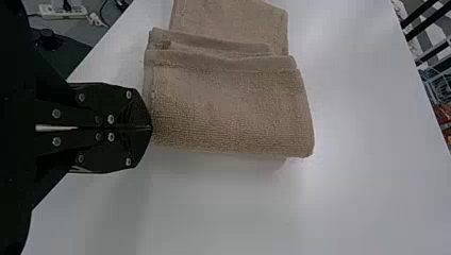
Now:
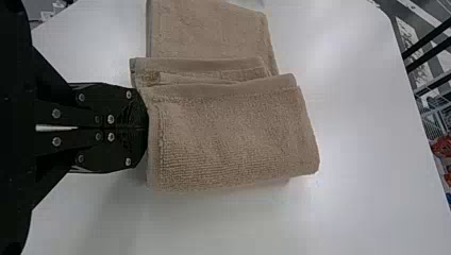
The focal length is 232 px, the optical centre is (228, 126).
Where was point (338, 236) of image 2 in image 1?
[371, 182]
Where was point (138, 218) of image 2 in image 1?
[228, 172]
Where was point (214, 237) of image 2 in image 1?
[283, 184]
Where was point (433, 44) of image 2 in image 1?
[422, 18]
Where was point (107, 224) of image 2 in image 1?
[209, 177]
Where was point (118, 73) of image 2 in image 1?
hidden
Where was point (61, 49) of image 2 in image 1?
[137, 42]
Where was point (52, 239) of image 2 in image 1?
[176, 188]
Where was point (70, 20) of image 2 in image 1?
[136, 17]
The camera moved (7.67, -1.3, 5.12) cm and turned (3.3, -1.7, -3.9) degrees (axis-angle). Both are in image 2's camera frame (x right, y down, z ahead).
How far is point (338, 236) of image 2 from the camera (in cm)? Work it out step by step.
Same point in image 1: (371, 182)
Lens distortion: small
With the camera's turn undone = (371, 182) rotated by (-3.3, 1.7, 3.9) degrees = (378, 208)
Parallax in x = 378 − 338 = 40 px
Pixels from centre = 378 − 228 = 150 px
Depth = (focal length × move right − pixels from centre × move ahead) ÷ parallax = (232 × 7.67 − 150 × 5.12) ÷ 40 = (1779.44 − 768) ÷ 40 = 1011.44 ÷ 40 = 25.3 cm
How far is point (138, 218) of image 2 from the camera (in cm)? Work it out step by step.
Same point in image 1: (228, 172)
Lens distortion: small
With the camera's turn undone = (228, 172) rotated by (-3.3, 1.7, 3.9) degrees = (231, 186)
Parallax in x = 231 − 138 = 93 px
Pixels from centre = 231 − 228 = 3 px
Depth = (focal length × move right − pixels from centre × move ahead) ÷ parallax = (232 × 7.67 − 3 × 5.12) ÷ 93 = (1779.44 − 15.36) ÷ 93 = 1764.08 ÷ 93 = 19.0 cm
